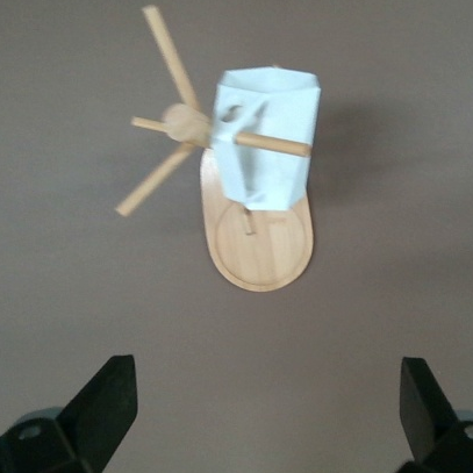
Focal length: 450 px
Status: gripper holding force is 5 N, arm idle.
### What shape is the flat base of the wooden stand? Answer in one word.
Oval

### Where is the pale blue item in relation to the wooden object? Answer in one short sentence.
It is hanging on one of the pegs of the wooden object.

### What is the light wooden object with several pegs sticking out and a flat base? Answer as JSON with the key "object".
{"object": "mug rack"}

### Is the rack near 262,257 left or right of the gripper, and by how much in metres? Digits only. Use signs: + is right.
-0.035

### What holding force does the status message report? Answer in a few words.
5 N

